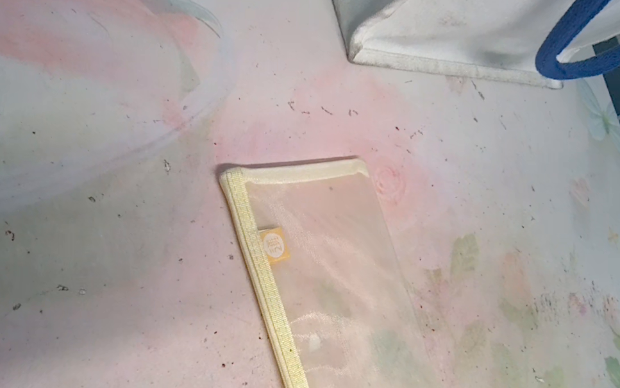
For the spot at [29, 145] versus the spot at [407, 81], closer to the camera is the spot at [29, 145].
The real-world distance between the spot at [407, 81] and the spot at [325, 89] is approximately 9.4 cm.
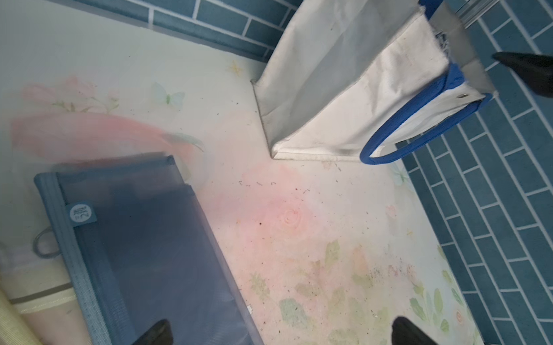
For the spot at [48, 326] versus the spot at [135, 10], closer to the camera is the spot at [48, 326].
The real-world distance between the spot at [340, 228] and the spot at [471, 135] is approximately 45.2 cm.
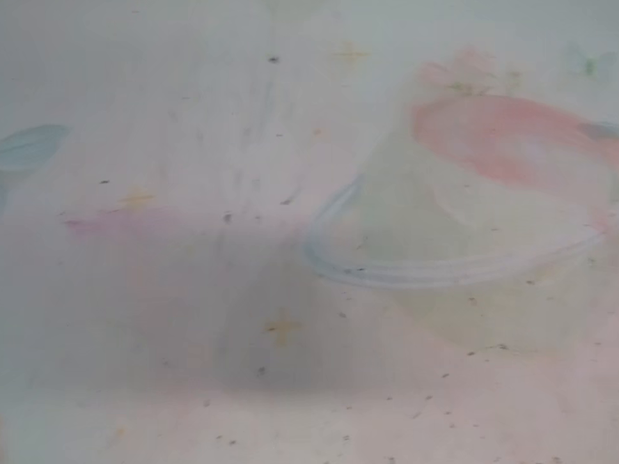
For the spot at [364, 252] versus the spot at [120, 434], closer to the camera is the spot at [120, 434].
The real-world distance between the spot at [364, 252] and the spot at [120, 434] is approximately 18.3 cm.
